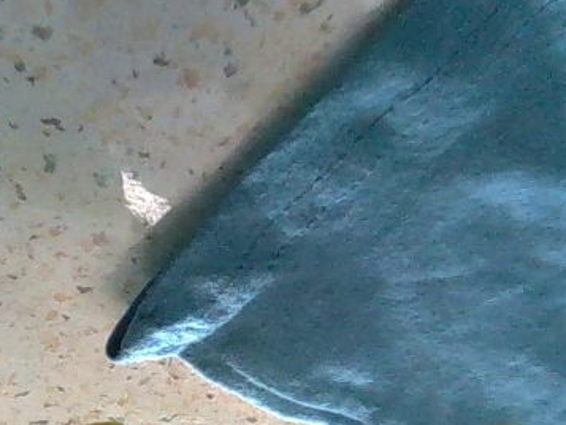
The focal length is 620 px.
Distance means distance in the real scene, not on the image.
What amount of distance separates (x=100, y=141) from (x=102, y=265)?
25mm

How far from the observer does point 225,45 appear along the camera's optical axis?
9.3 cm

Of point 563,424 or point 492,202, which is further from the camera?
point 563,424

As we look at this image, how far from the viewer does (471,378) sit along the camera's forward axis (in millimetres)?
159

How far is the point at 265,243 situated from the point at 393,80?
1.43 inches

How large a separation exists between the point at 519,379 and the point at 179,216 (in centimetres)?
10.8

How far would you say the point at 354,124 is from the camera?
4.06 inches

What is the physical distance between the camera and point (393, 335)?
140 mm

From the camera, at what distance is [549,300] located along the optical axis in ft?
0.480

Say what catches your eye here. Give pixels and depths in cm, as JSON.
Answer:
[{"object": "t-shirt", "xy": [500, 214], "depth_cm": 12.5}]

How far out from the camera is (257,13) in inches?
3.61

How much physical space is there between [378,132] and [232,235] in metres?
0.031

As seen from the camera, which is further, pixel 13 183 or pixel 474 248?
pixel 474 248

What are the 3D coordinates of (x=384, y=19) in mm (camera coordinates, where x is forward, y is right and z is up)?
(97, 16, 30)

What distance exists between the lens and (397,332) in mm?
140

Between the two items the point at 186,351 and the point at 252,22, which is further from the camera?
the point at 186,351

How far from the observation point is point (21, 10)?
0.085m

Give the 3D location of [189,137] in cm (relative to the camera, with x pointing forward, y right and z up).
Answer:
(10.1, -1.5, 1.2)
